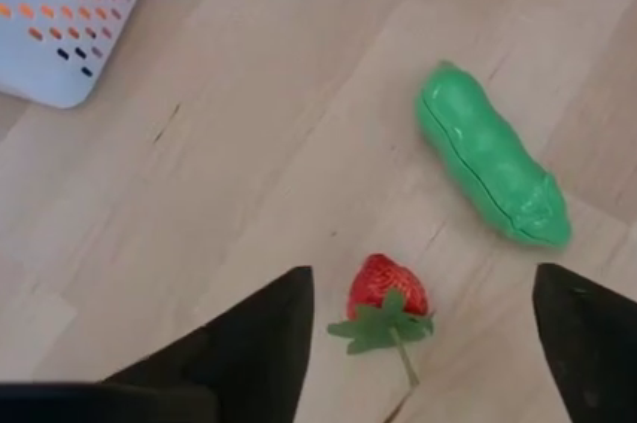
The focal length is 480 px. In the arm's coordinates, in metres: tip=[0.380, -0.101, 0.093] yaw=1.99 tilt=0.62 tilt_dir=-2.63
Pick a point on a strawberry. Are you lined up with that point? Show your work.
Strawberry: pixel (388, 320)
Going straight down, the gripper lands at: (410, 307)
Offset right in the picture ≈ -0.008 m
Offset up in the picture ≈ -0.004 m
Picture right, in the arm's axes = (cos(yaw), sin(yaw)) = (cos(1.99), sin(1.99)) = (-0.407, 0.913)
Picture up, in the arm's axes = (-sin(yaw), cos(yaw)) = (-0.913, -0.407)
Move = offset right × picture right + offset up × picture up = -0.008 × (-0.407, 0.913) + (-0.004) × (-0.913, -0.407) = (0.007, -0.006) m
Target = tip + move = (0.380, -0.101) + (0.007, -0.006) = (0.387, -0.107) m
Length of the move = √(0.007² + (-0.006)²) = 0.009 m
Lined up (within 0.02 m)? 0.009 < 0.02, so yes
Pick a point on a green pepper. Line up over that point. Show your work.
Green pepper: pixel (507, 185)
Going straight down, the gripper lands at: (410, 307)
Offset right in the picture ≈ 0.037 m
Offset up in the picture ≈ 0.045 m
Picture right, in the arm's axes = (cos(yaw), sin(yaw)) = (cos(1.99), sin(1.99)) = (-0.407, 0.913)
Picture up, in the arm's axes = (-sin(yaw), cos(yaw)) = (-0.913, -0.407)
Move = offset right × picture right + offset up × picture up = 0.037 × (-0.407, 0.913) + 0.045 × (-0.913, -0.407) = (-0.056, 0.015) m
Target = tip + move = (0.380, -0.101) + (-0.056, 0.015) = (0.324, -0.086) m
Length of the move = √((-0.056)² + 0.015²) = 0.058 m
Lined up already (within 0.02 m)? 0.058 ≥ 0.02, so no
